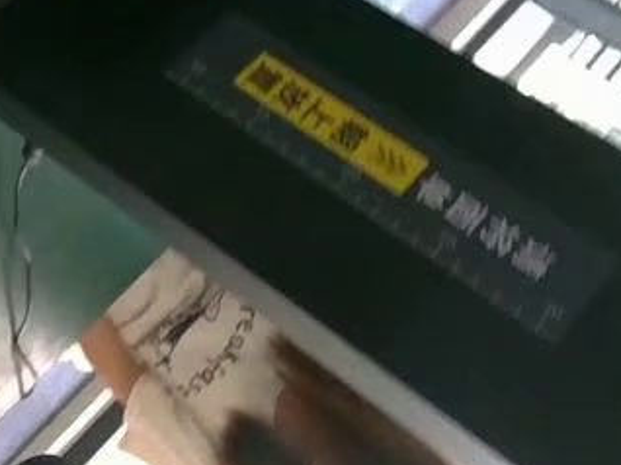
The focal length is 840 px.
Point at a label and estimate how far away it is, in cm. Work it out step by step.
Location: (493, 239)
Edges: (198, 43), (586, 302)
Size in the image = √((586 − 198)² + (302 − 43)²) = 467 px
Physical size ≈ 18.1 cm
Depth = focal length × physical size / size in the image = 840 × 18.1 / 467 = 32.6 cm
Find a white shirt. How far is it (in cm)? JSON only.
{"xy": [200, 337], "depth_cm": 115.7}
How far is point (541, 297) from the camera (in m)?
0.29
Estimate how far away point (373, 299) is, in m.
0.30
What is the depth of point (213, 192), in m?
0.32
